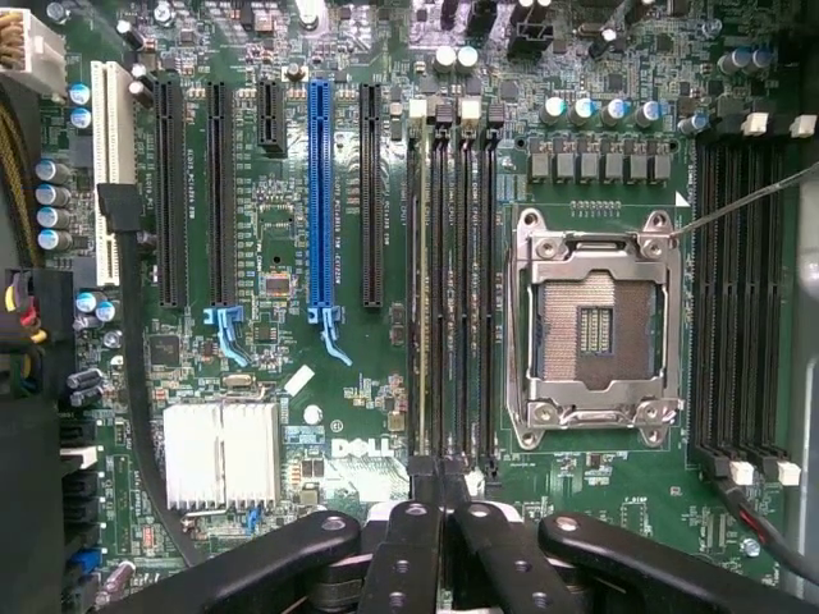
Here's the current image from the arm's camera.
Operator: Relative to the camera, where is the processor socket? Axes are x right, y down, z forward; units are centimetres.
Robot: (7.8, -0.7, 21.3)
Operator: xyz of the heatsink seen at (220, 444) relative to the camera, in centimetres, axes x right, y down, z forward.
Robot: (-7.6, 5.3, 20.2)
